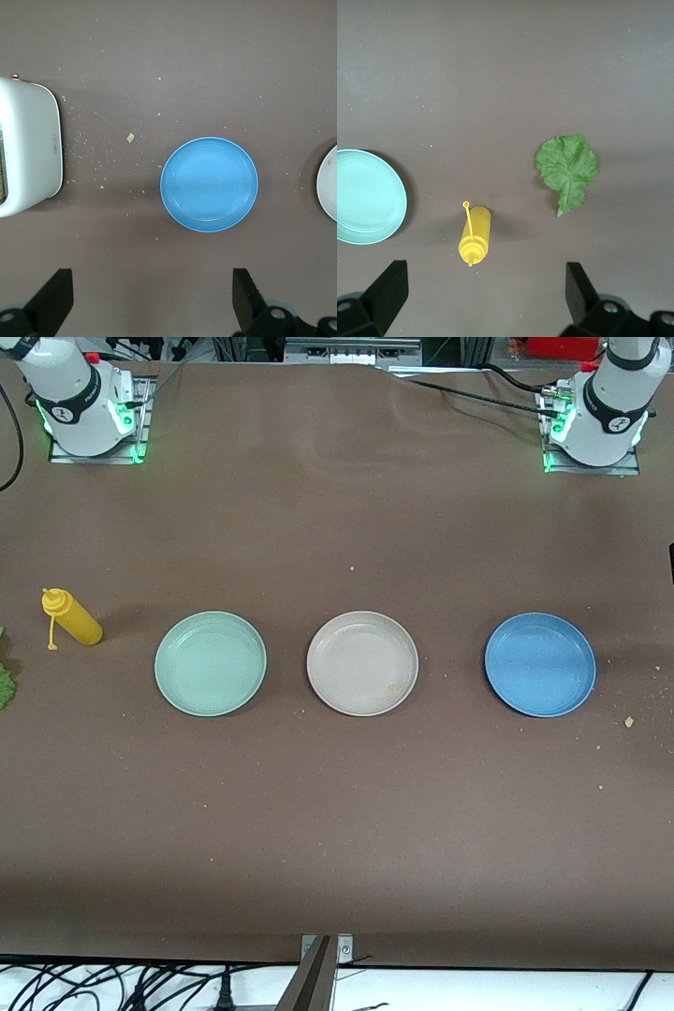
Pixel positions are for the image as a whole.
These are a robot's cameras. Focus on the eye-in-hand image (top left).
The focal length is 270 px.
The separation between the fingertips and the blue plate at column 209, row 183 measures forty-two centimetres.
